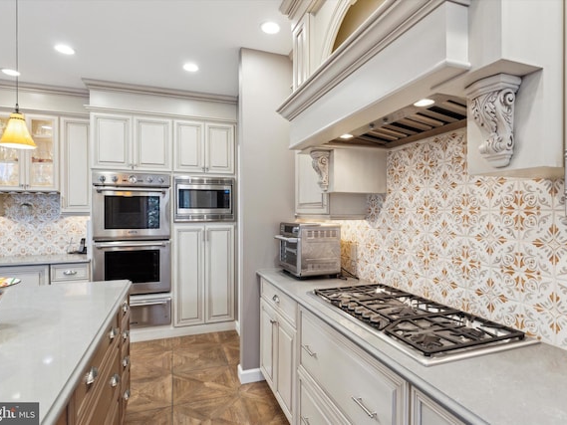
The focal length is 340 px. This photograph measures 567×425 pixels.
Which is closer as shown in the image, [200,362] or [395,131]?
[395,131]

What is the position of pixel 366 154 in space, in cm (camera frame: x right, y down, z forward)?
(50, -35, 202)

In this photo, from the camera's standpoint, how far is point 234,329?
3854mm

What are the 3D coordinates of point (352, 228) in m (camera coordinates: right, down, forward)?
(0.50, 0.12, 2.42)

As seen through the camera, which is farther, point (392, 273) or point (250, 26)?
point (250, 26)

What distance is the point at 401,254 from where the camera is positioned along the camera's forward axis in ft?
6.24

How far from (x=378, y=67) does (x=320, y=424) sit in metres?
1.57

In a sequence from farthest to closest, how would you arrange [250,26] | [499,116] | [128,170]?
[128,170] → [250,26] → [499,116]

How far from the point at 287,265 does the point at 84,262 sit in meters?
2.26

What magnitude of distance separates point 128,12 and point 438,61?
85.9 inches

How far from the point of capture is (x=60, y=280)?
338 centimetres

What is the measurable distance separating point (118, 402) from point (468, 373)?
166 centimetres

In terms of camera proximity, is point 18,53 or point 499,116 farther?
point 18,53

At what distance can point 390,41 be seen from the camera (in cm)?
110

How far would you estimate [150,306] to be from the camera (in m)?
3.56

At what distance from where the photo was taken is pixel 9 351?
1131 millimetres

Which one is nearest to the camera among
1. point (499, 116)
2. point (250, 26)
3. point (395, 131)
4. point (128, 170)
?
point (499, 116)

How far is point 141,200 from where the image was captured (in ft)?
11.5

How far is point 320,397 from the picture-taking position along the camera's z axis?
1.57m

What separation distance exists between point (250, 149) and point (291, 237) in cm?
80

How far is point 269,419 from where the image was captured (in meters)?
2.22

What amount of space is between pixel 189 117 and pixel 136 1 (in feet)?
5.19

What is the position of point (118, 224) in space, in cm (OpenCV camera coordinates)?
(-167, 12, 342)
